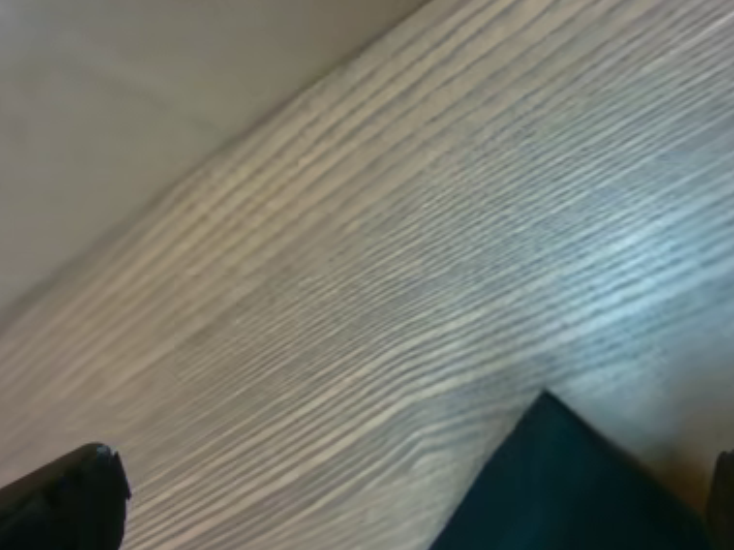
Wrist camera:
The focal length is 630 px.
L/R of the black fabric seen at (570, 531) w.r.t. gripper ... right
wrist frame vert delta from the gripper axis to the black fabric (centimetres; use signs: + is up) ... -11
